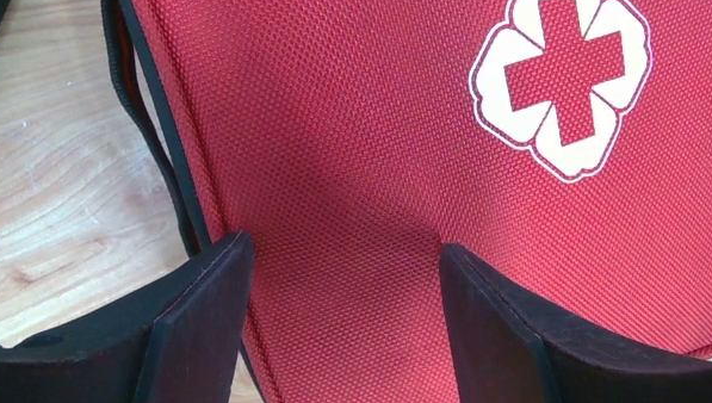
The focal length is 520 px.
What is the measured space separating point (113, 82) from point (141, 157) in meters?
0.03

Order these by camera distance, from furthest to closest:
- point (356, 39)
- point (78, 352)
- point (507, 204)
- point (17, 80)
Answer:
point (17, 80)
point (507, 204)
point (356, 39)
point (78, 352)

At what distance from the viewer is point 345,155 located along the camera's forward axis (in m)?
0.15

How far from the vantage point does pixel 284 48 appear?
0.439 ft

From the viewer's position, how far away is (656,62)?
161 mm

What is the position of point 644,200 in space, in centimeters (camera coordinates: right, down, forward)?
(9.6, 0.0, 17.3)

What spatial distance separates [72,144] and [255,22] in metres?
0.13

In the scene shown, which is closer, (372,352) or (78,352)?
(78,352)

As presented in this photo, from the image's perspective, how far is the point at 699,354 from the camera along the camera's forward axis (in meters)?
0.20

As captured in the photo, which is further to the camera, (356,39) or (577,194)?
(577,194)

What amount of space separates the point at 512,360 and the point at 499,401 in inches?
0.46

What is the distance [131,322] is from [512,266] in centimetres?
12.1

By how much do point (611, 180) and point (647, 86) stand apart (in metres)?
0.03

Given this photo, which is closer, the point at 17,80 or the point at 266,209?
the point at 266,209

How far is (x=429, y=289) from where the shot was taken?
0.16 meters

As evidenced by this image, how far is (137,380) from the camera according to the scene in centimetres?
7.1

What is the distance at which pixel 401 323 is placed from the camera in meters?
0.16

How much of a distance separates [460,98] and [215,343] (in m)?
0.09

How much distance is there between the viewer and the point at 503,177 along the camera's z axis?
0.16 m

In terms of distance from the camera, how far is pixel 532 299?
0.322ft

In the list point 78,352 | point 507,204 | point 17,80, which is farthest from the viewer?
point 17,80

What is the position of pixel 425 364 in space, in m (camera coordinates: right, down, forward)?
(0.022, 0.053, 0.169)

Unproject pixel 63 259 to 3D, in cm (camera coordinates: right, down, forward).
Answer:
(-13.1, 2.6, 22.8)
